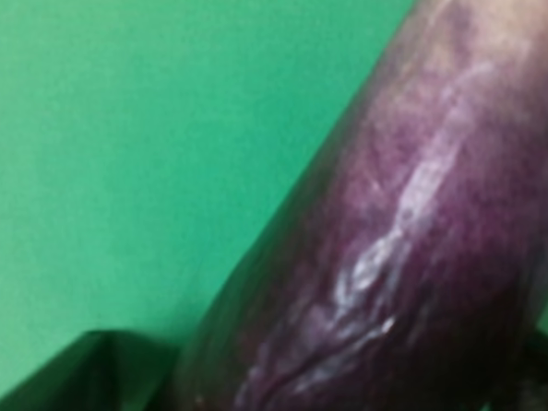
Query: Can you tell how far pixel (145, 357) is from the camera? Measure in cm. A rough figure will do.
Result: 12 cm
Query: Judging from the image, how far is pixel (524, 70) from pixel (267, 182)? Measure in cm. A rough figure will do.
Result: 5 cm
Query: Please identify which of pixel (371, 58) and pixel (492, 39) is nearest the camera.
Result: pixel (492, 39)
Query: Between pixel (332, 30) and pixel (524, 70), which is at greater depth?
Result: pixel (332, 30)
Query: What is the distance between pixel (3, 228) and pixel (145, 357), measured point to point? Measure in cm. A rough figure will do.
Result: 4 cm
